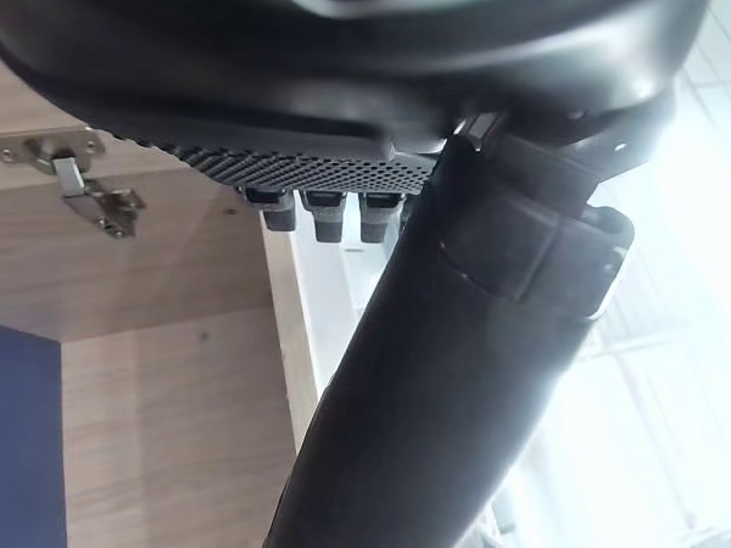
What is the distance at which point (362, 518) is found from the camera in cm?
5.3

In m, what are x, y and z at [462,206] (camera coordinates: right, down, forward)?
(0.012, -0.008, 0.045)

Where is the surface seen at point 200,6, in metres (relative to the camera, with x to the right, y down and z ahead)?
(-0.014, -0.023, 0.033)

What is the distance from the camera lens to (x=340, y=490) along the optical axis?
5.4 cm

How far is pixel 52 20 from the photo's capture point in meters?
0.035

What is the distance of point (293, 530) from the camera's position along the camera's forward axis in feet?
0.201

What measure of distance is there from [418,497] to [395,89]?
53 millimetres

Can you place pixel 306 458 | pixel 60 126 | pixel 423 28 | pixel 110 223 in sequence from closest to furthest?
pixel 423 28, pixel 306 458, pixel 60 126, pixel 110 223

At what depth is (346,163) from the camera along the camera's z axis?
0.062 metres

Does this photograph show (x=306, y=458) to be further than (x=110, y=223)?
No

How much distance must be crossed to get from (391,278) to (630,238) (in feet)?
0.100

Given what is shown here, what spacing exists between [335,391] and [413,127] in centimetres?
4.2

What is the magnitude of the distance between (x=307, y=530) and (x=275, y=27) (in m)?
0.068

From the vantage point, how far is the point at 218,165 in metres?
0.071

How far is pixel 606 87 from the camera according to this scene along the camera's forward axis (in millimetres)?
39

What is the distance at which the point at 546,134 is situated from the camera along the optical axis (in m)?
0.043

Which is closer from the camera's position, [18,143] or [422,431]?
[422,431]

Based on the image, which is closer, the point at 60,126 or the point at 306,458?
the point at 306,458

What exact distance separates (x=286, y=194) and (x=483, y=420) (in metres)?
0.119

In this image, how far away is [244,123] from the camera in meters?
0.046

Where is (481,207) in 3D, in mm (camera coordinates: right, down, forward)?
(14, -8, 44)

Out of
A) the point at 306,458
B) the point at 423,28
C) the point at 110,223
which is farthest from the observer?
the point at 110,223
